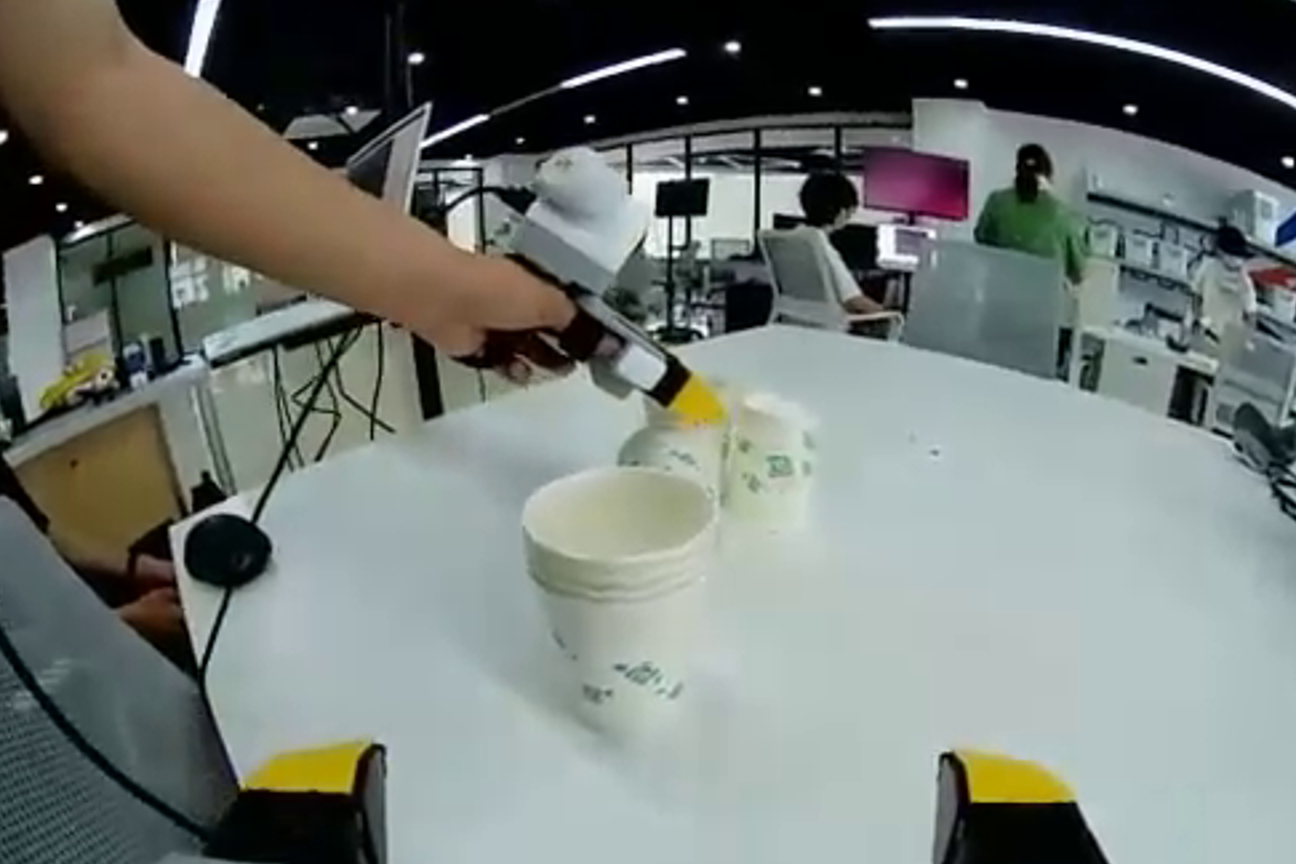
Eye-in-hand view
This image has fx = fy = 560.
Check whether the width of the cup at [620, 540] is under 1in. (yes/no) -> no
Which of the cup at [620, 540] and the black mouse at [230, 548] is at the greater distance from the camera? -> black mouse
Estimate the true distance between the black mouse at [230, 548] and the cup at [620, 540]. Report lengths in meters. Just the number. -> 0.32
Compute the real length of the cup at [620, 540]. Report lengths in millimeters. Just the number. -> 113
